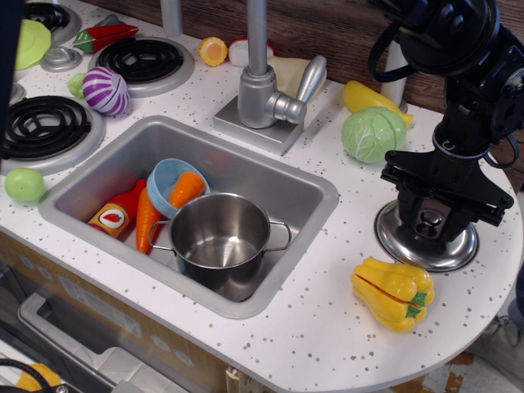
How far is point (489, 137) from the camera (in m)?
0.34
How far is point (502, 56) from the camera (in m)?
0.27
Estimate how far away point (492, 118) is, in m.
0.32
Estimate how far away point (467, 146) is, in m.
0.34
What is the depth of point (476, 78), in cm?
28.0
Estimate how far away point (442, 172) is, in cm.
38.1
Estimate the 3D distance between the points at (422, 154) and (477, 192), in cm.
5.3
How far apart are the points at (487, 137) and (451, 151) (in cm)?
2.5
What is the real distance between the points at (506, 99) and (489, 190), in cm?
10.6
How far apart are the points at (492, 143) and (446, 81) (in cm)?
5.3
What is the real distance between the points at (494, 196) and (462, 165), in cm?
4.3
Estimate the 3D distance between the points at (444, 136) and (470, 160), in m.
0.03
